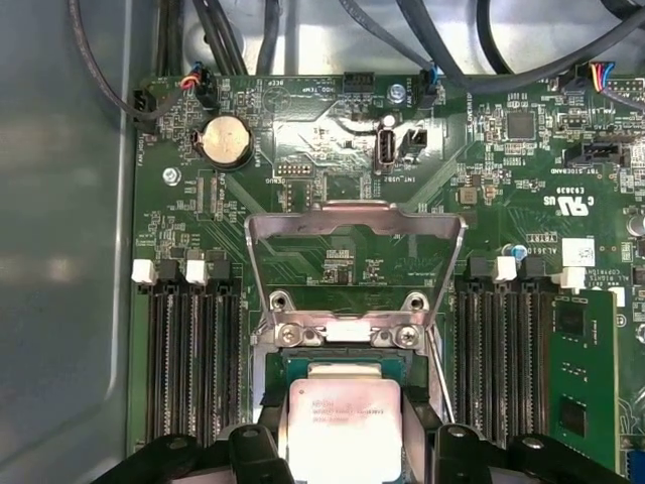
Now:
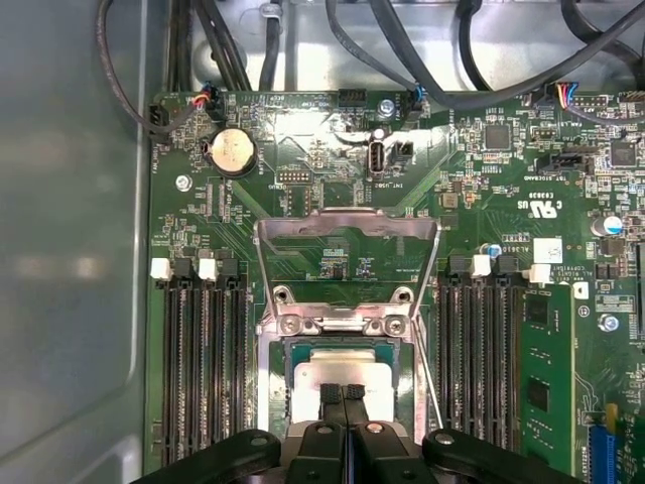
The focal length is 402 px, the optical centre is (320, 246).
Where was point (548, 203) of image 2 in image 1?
[578, 199]
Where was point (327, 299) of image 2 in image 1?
[330, 307]
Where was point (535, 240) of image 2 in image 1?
[564, 240]
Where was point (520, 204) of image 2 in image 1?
[547, 200]
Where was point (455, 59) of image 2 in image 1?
[471, 42]
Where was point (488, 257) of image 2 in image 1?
[513, 259]
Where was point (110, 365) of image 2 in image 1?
[84, 380]
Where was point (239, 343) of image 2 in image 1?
[232, 355]
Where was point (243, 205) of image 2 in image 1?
[237, 201]
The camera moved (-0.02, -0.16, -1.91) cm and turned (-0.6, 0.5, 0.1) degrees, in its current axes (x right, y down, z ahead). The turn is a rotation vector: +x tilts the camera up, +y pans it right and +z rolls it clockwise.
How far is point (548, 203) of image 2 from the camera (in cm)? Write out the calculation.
Same point in image 1: (578, 199)
Lens distortion: small
Corrected for the turn = (578, 199) rotated by (0.6, -0.5, -0.1) degrees = (573, 195)
Shift in x = 573 − 548 = 25 px
Pixels from centre = 573 − 320 = 253 px
Depth = (focal length × move right − pixels from centre × move ahead) ÷ shift = (402 × (-0.02) − 253 × (-1.91)) ÷ 25 = (-8.04 − (-483.23)) ÷ 25 = 475.19 ÷ 25 = 19.0 cm
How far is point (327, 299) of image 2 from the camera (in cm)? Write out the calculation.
Same point in image 1: (330, 307)
Lens distortion: small
Corrected for the turn = (330, 307) rotated by (0.6, -0.5, -0.1) degrees = (327, 303)
Shift in y = 303 − 299 = 4 px, too small to triangulate
Depth by eye ≈ 18.2 cm
